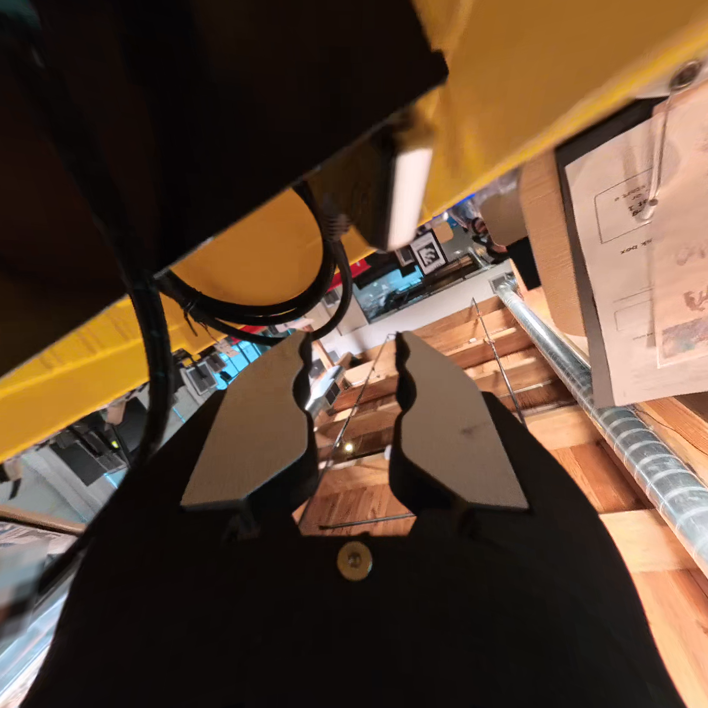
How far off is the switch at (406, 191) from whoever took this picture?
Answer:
It's 6.8 centimeters away.
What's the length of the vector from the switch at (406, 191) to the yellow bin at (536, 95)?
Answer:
Close to 2.8 centimeters.
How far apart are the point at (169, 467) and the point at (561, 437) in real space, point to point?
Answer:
It comes to 381.9 centimeters.
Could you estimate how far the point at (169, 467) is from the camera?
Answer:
Looks like 6.9 centimeters.
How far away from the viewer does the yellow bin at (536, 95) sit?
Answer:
About 4.5 centimeters from the camera.
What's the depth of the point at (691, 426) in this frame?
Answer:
It's about 208.9 centimeters away.
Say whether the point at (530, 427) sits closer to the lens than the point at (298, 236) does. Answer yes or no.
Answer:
no
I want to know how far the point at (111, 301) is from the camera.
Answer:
It's about 8.5 centimeters away.
